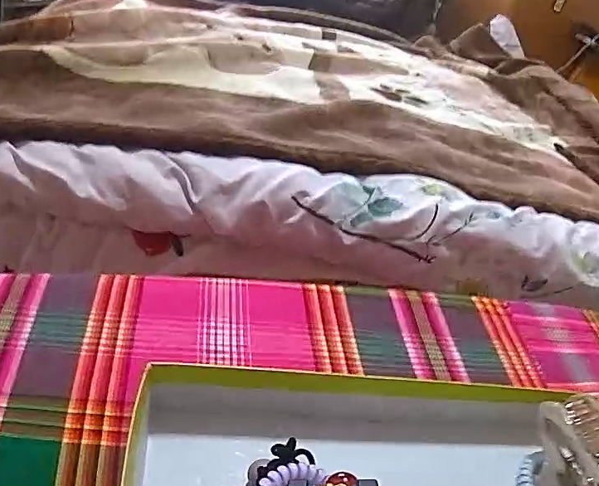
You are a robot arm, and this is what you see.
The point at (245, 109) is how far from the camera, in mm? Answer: 796 mm.
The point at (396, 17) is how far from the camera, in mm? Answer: 2317 mm.
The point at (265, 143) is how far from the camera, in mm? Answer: 680 mm.
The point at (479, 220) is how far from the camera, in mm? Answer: 662 mm.
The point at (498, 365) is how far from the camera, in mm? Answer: 342 mm.
